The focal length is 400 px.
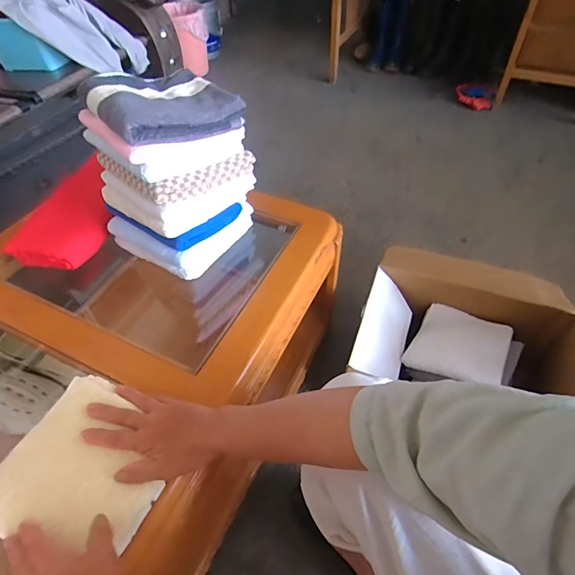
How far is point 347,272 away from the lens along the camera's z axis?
1165mm

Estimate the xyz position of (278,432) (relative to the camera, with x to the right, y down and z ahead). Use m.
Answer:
(-0.008, 0.137, 0.372)

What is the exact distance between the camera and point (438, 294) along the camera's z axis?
896mm

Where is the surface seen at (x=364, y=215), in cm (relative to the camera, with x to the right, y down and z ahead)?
(26.5, -24.6, 136.0)

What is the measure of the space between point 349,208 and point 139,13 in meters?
1.080

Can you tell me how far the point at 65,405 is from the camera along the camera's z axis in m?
0.483

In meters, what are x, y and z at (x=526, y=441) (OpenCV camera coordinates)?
(0.131, 0.085, 0.218)

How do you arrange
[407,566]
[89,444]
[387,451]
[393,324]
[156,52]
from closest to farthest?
[387,451] → [407,566] → [89,444] → [393,324] → [156,52]

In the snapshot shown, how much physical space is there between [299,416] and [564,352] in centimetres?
67.2

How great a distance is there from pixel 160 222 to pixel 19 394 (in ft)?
1.722

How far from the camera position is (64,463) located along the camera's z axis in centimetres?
44.5

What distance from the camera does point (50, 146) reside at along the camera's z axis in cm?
133.5

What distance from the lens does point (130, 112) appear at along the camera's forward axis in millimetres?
490

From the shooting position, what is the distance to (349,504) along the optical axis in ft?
1.434

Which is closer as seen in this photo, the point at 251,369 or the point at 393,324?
the point at 251,369

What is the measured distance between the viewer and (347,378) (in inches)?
18.14

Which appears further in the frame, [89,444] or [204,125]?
[204,125]

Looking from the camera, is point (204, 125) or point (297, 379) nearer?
point (204, 125)

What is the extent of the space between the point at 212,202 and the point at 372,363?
41.4 centimetres

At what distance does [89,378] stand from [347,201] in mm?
1056

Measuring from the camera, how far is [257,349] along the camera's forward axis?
57.8 centimetres

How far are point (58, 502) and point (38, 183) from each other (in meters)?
1.376

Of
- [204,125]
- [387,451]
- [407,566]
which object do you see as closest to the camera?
[387,451]
